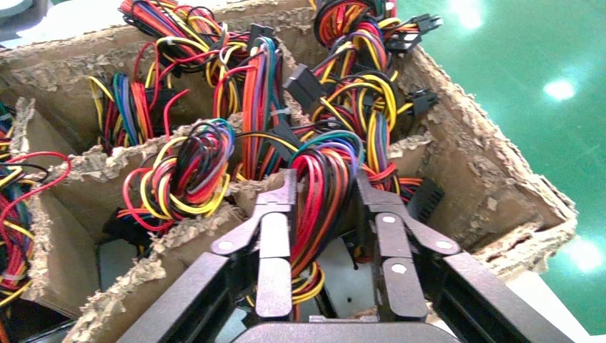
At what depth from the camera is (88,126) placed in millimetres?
263

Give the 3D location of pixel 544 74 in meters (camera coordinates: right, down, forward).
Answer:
(1.101, -0.460, 1.416)

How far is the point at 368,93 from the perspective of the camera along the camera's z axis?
0.619 feet

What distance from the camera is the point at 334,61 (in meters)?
0.193

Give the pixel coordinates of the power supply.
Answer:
(348, 285)

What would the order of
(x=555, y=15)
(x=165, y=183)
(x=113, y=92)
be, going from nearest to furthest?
(x=165, y=183) < (x=113, y=92) < (x=555, y=15)

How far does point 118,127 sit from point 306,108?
15.3 centimetres

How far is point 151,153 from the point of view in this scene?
0.667 ft

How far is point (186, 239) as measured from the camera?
0.555 feet

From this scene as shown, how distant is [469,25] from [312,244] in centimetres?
191.2

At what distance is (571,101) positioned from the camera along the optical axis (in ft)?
4.352

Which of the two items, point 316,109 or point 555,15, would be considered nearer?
point 316,109

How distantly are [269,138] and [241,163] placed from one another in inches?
1.01

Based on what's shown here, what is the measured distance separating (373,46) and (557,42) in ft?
6.169

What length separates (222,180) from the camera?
17.5cm

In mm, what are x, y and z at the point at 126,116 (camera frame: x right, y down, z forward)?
(-132, -43, 229)

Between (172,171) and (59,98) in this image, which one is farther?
(59,98)

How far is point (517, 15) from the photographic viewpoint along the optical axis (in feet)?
5.401
